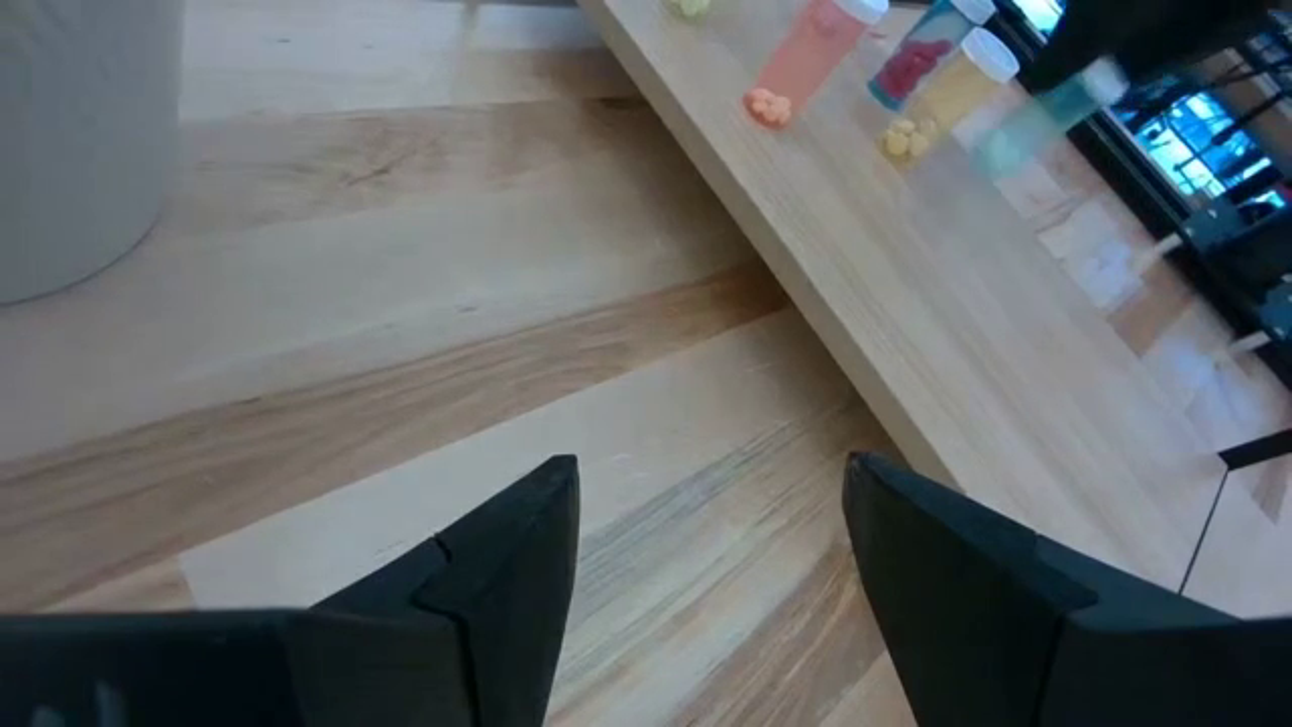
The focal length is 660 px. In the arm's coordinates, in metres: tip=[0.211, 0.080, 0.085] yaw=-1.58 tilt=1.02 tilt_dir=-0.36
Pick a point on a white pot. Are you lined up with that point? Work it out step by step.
White pot: pixel (87, 49)
Going straight down, the gripper lands at: (517, 609)
Offset right in the image ~ -0.122 m
Offset up in the image ~ 0.081 m
Image right, in the arm's axes = (cos(yaw), sin(yaw)) = (cos(-1.58), sin(-1.58)) = (-0.009, -1.000)
Image up, in the arm's axes = (-sin(yaw), cos(yaw)) = (1.000, -0.009)
Move = offset right * image right + offset up * image up = -0.122 * (-0.009, -1.000) + 0.081 * (1.000, -0.009) = (0.082, 0.121) m
Target = tip + move = (0.211, 0.080) + (0.082, 0.121) = (0.293, 0.201) m
Length of the move = sqrt(0.082**2 + 0.121**2) = 0.146 m
Lined up (within 0.02 m)? 0.146 >= 0.02, so no
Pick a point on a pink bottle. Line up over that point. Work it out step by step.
Pink bottle: pixel (818, 51)
Going straight down, the gripper lands at: (517, 609)
Offset right in the image ~ 0.071 m
Offset up in the image ~ 0.204 m
Image right, in the arm's axes = (cos(yaw), sin(yaw)) = (cos(-1.58), sin(-1.58)) = (-0.009, -1.000)
Image up, in the arm's axes = (-sin(yaw), cos(yaw)) = (1.000, -0.009)
Move = offset right * image right + offset up * image up = 0.071 * (-0.009, -1.000) + 0.204 * (1.000, -0.009) = (0.203, -0.073) m
Target = tip + move = (0.211, 0.080) + (0.203, -0.073) = (0.414, 0.007) m
Length of the move = sqrt(0.203**2 + (-0.073)**2) = 0.216 m
Already lined up (within 0.02 m)? 0.216 >= 0.02, so no
